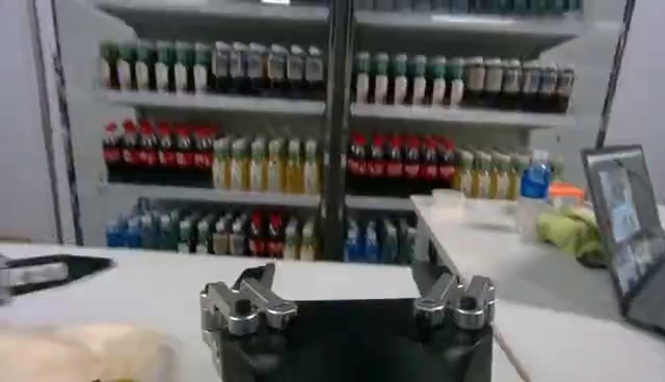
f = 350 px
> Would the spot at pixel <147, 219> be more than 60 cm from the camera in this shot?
yes
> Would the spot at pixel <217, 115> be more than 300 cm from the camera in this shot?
no
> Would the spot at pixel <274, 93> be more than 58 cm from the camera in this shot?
yes
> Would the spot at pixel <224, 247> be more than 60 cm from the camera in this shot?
yes
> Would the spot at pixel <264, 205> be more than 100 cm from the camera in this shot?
yes
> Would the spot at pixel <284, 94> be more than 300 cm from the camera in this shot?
no
